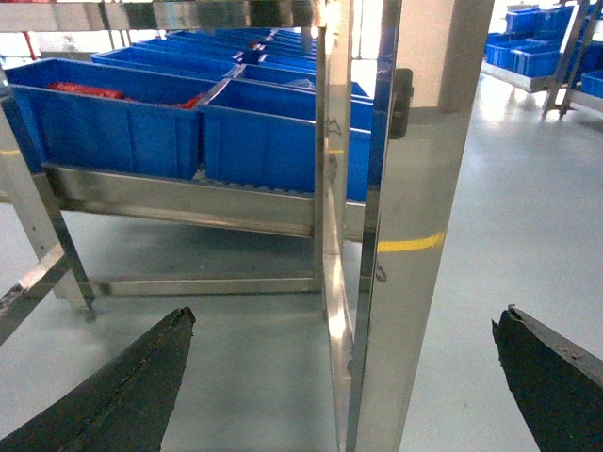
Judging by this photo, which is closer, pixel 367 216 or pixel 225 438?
pixel 367 216

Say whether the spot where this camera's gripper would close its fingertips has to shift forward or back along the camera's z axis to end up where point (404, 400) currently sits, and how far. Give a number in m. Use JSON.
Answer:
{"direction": "forward", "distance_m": 0.189}

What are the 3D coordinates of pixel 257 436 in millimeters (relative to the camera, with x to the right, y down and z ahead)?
(-88, 360, 665)

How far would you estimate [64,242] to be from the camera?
78.3 cm

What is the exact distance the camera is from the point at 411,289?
0.719ft

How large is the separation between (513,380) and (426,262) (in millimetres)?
120

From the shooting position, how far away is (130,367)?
0.254ft

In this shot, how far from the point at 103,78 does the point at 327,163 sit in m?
0.77

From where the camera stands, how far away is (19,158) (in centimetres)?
68.1

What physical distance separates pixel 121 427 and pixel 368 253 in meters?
0.17

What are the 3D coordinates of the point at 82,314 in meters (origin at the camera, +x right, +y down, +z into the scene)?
(-0.521, 0.187, 0.870)

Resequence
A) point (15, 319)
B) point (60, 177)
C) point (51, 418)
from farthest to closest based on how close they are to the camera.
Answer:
1. point (60, 177)
2. point (15, 319)
3. point (51, 418)

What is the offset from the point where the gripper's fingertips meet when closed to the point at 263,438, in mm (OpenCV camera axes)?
(-87, 339, 561)

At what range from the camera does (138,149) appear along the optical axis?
843mm

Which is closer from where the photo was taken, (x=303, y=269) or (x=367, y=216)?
(x=367, y=216)

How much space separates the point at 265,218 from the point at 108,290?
16.79 inches

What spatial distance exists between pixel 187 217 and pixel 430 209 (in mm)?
774

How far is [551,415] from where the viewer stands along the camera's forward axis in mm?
80

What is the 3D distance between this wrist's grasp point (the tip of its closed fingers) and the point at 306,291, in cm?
90.8

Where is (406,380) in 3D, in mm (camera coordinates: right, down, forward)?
(70, 105, 268)

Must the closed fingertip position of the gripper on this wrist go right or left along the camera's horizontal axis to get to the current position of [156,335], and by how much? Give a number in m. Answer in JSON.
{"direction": "left", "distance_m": 0.044}

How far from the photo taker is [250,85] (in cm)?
110.0

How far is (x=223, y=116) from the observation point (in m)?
0.81

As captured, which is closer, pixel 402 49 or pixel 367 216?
pixel 402 49

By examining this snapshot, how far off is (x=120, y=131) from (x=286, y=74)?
82.9 centimetres

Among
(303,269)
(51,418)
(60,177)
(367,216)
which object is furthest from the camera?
(303,269)

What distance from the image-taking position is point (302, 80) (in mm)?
1416
